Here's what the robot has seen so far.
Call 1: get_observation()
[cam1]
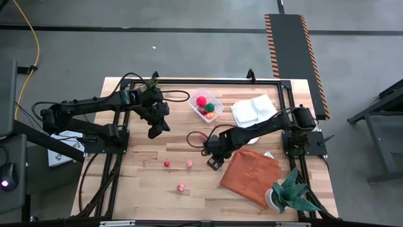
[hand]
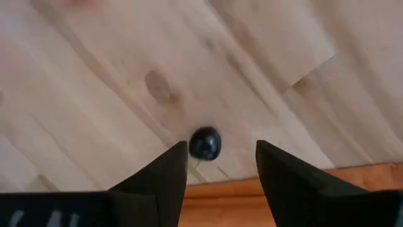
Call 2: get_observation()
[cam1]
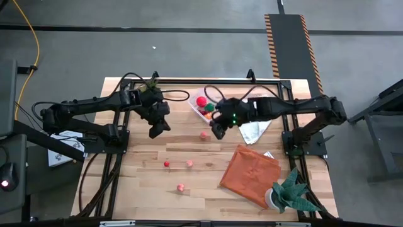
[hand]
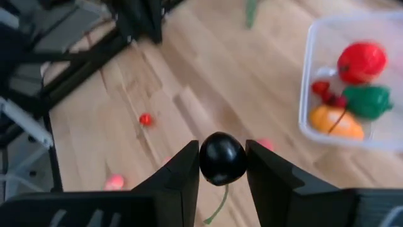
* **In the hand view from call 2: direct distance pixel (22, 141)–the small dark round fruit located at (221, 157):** 2.424 metres
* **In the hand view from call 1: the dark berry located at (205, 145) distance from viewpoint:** 0.148 metres
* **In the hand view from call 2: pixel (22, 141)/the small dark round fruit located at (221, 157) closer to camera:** the small dark round fruit located at (221, 157)
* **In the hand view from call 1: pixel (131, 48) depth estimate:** 0.151 metres
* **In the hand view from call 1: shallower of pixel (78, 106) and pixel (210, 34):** pixel (210, 34)
